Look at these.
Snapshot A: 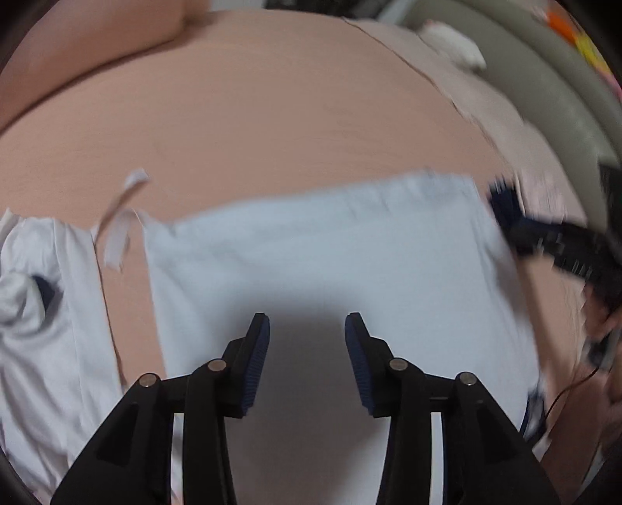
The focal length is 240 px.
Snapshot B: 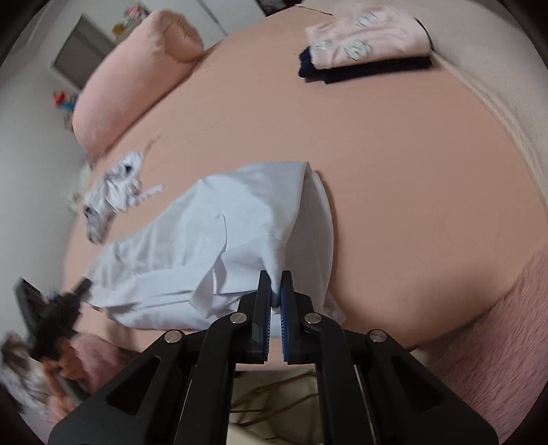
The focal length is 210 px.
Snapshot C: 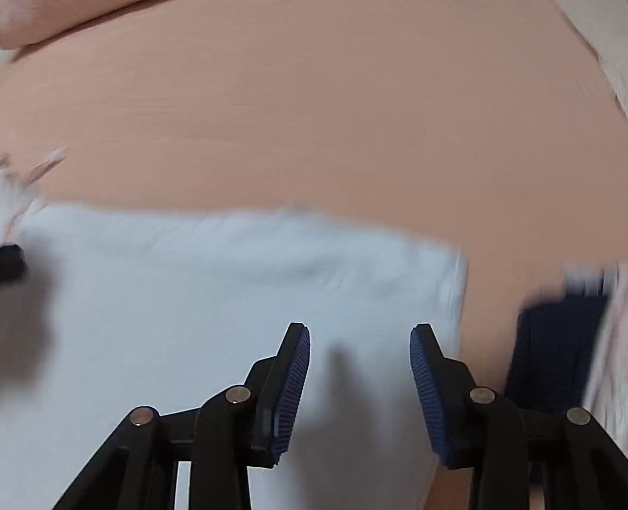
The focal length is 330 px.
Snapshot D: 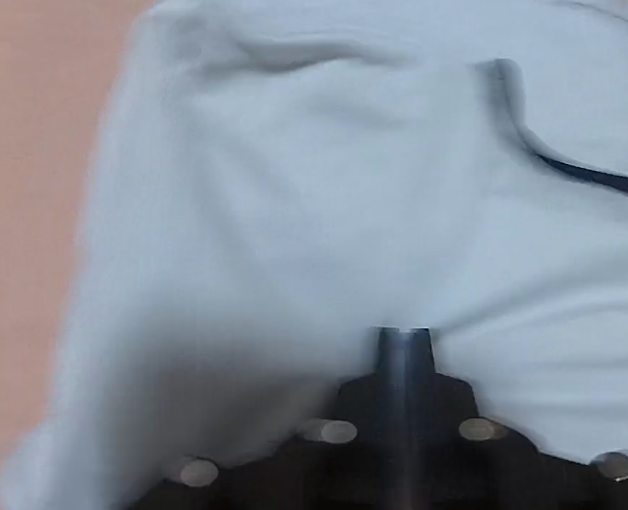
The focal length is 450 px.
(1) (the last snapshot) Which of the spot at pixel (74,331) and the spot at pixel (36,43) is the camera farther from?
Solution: The spot at pixel (36,43)
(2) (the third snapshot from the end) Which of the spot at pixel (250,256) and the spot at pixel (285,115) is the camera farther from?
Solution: The spot at pixel (285,115)
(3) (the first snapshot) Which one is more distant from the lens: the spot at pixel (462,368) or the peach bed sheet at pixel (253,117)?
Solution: The peach bed sheet at pixel (253,117)
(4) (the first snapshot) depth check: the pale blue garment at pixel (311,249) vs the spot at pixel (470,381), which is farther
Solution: The pale blue garment at pixel (311,249)
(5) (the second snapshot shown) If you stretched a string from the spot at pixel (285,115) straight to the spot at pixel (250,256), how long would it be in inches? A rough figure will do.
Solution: 9 in
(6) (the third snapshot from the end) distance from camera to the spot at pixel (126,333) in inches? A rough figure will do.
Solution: 10 in
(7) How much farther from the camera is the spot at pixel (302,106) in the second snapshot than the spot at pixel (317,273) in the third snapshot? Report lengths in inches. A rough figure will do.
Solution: 4 in
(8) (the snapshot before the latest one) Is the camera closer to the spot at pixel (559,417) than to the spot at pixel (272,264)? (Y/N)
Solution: Y
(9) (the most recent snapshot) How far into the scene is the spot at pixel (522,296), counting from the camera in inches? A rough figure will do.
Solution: 5 in
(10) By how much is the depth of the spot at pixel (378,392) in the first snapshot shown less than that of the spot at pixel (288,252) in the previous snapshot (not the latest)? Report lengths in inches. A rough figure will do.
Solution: 4 in
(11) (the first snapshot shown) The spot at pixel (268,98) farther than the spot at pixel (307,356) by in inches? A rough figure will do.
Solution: 4 in
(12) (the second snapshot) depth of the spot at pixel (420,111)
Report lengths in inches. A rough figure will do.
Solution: 7 in
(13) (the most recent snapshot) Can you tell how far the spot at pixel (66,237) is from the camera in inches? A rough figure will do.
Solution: 5 in
